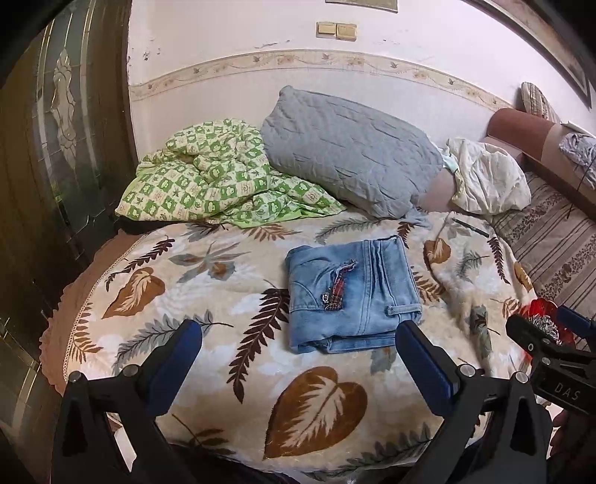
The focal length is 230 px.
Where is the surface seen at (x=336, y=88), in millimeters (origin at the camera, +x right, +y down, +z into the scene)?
(172, -717, 779)

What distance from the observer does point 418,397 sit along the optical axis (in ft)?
0.81

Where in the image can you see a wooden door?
(56, 149)

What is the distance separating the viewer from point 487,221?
655 millimetres

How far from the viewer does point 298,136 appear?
0.65 meters

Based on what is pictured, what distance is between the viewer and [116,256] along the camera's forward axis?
48.3cm

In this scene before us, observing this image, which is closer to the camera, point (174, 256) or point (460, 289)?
point (460, 289)

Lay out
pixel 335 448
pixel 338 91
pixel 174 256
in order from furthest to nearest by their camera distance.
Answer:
pixel 338 91
pixel 174 256
pixel 335 448

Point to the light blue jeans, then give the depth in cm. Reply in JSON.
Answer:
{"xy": [352, 294], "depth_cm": 32.9}

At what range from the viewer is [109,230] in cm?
83.3

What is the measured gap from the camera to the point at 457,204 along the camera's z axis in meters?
0.69

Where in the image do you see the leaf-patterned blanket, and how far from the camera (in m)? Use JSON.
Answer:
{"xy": [224, 298], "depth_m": 0.392}

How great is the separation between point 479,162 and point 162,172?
112.8 cm

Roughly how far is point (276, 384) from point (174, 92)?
4.135ft

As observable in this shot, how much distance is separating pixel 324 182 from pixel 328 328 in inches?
18.89

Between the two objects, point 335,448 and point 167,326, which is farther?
point 167,326

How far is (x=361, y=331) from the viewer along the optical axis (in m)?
0.28

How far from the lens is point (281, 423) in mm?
235

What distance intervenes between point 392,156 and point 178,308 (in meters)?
0.68

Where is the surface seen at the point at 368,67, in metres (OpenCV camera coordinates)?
(0.308, -0.807, 0.697)
